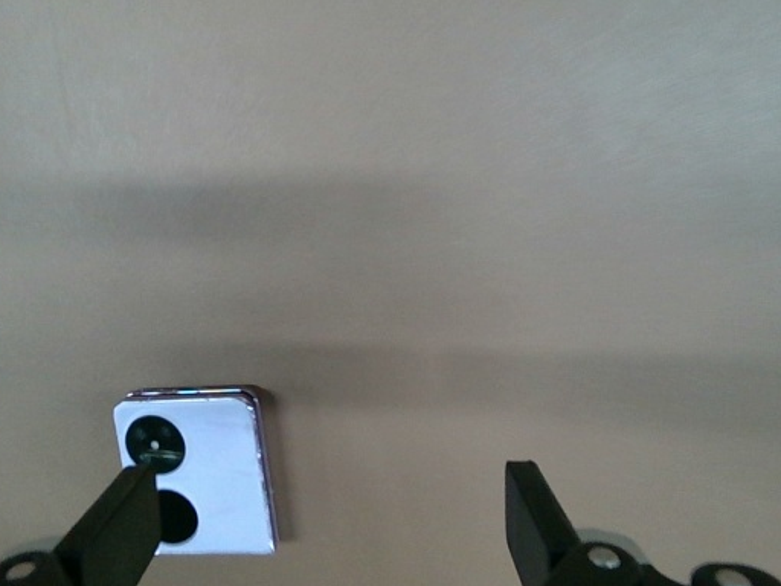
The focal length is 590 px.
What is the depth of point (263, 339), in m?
0.292
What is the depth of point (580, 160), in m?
0.256
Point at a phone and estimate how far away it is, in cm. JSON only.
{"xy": [200, 432], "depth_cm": 28.5}
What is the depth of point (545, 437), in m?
0.280
